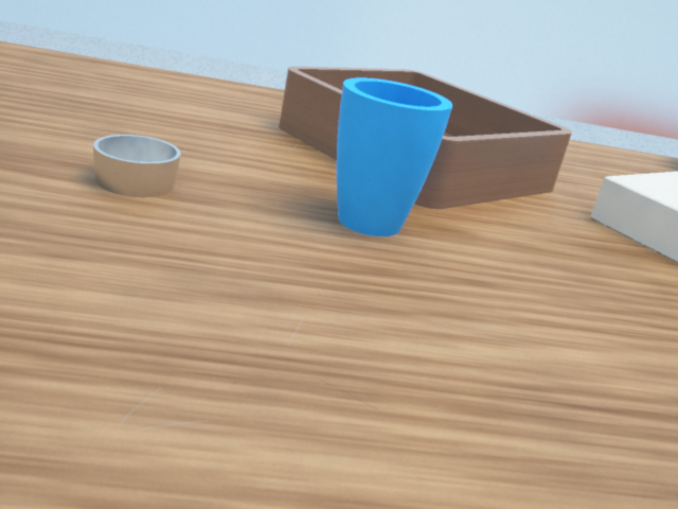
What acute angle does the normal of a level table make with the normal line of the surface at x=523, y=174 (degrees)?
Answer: 90
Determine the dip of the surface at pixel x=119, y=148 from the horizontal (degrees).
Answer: 86
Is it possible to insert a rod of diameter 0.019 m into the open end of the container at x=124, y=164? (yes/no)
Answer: yes
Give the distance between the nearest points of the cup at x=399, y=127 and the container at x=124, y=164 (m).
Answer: 0.070
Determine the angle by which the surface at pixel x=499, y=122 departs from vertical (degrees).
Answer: 0
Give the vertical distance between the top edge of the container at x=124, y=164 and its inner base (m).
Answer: 0.012
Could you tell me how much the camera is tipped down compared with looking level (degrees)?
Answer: 24
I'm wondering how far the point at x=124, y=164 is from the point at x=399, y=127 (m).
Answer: 0.117
